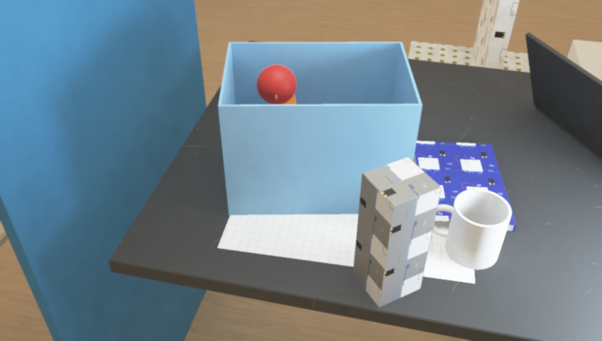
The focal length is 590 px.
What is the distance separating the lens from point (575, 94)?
1074 mm

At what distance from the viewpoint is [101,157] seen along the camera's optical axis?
1.137 m

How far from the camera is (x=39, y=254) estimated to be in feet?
3.220

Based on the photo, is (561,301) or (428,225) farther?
(561,301)

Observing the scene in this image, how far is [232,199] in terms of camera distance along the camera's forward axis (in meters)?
0.977

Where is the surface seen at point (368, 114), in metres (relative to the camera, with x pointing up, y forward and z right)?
(0.084, 0.874, 0.100)

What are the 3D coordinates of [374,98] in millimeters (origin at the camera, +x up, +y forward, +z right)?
(133, 1088, 136)

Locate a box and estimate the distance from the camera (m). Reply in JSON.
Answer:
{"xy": [394, 229], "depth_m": 0.756}

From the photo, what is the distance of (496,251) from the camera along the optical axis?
0.898m

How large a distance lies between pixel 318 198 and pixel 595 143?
547 mm

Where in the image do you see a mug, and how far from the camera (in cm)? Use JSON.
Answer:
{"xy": [472, 236], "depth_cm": 87.1}

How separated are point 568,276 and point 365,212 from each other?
353 mm

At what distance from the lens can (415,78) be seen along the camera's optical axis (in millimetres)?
1355

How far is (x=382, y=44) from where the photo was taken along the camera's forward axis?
1.018 meters

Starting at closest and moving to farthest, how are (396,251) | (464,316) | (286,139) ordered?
(396,251), (464,316), (286,139)

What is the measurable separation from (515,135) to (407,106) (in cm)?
42.0

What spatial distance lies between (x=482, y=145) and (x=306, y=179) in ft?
1.274

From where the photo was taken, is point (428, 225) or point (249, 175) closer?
point (428, 225)

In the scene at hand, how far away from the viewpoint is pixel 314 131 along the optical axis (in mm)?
893
